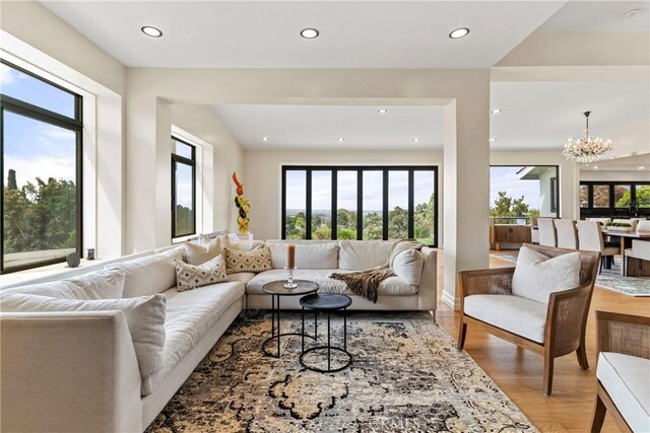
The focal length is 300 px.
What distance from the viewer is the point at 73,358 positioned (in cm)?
120

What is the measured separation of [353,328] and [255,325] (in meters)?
0.97

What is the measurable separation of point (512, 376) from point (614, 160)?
8.73 m

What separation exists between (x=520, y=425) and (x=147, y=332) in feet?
6.43

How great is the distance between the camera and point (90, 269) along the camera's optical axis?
100 inches

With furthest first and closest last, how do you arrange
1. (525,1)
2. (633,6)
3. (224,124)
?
(224,124)
(633,6)
(525,1)

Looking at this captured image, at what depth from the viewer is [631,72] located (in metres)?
3.44

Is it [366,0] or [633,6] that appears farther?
[633,6]

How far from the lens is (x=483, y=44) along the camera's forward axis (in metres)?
2.92

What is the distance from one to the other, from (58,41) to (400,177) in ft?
23.0

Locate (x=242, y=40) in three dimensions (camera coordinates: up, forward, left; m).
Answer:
(1.67, 2.86, 0.78)

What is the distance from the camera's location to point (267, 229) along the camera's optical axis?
788 centimetres

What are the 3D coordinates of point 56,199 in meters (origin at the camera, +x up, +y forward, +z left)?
(0.16, 2.80, 2.49)

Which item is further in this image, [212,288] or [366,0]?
[212,288]

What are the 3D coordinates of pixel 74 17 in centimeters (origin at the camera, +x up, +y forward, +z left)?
(166, 251, 209)

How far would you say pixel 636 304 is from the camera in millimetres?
3615

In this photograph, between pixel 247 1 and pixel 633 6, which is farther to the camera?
pixel 633 6

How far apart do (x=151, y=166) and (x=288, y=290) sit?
2259 mm

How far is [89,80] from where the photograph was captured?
286 cm

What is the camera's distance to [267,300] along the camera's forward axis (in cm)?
313

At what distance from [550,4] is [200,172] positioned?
513cm

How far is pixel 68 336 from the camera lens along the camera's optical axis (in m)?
1.20

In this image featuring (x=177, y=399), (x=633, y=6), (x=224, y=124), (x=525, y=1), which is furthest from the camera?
(x=224, y=124)
